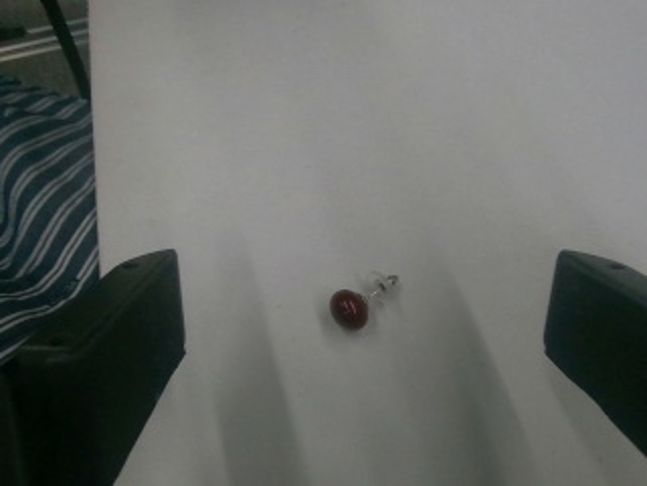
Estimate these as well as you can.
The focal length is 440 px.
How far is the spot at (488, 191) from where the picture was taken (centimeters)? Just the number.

13.3

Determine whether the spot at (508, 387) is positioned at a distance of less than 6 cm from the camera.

Nope.

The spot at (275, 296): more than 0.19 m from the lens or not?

Nope.

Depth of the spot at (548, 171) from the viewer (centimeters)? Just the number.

13.5

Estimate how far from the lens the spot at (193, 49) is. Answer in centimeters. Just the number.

15.8

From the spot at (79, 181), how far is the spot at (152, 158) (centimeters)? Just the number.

9.3

